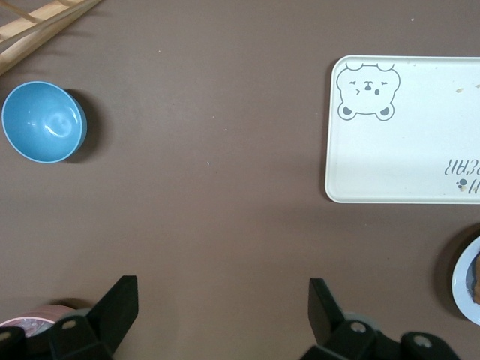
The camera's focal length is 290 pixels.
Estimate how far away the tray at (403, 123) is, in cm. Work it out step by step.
Real size ≈ 26.6 cm
Edges: (402, 202), (404, 57)
Apparent size = √((404 - 402)² + (202 - 57)²) = 145 px
Distance from the camera = focal length × real size / apparent size = 290 × 26.6 / 145 = 53.2 cm
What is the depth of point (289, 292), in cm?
59.4
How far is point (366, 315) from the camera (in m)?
0.604
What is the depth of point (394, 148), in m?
0.543
